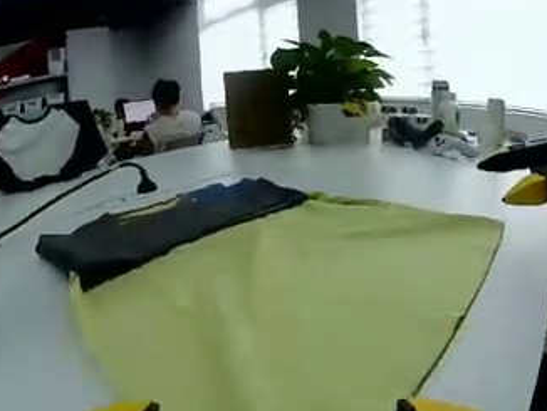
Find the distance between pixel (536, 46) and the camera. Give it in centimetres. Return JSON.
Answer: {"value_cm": 168.1}
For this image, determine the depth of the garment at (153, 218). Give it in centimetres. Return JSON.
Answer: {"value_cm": 42.2}
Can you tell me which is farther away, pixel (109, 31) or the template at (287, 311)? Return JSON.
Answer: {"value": "pixel (109, 31)"}
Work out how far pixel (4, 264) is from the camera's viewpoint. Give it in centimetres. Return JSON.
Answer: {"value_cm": 32.8}
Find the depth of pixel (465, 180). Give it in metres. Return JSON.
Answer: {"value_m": 0.565}
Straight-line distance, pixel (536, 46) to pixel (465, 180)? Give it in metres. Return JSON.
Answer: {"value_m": 2.063}
